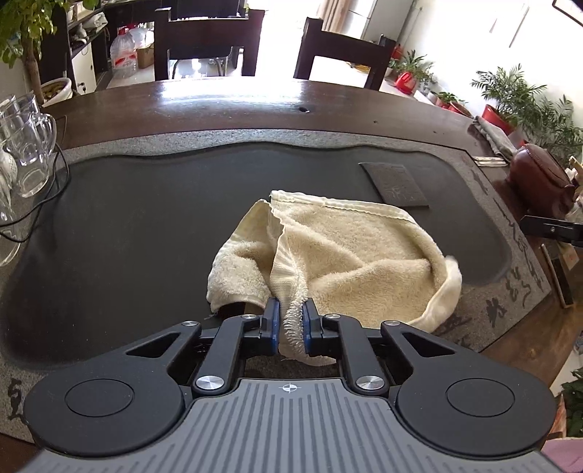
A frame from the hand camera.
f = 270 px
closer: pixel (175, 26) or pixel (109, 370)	pixel (109, 370)
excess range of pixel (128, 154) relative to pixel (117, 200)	4 cm
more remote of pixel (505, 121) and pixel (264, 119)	pixel (505, 121)
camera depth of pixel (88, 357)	18 cm
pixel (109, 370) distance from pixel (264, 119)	43 cm
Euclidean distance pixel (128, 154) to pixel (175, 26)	72 cm
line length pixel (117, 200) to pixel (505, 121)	252 cm
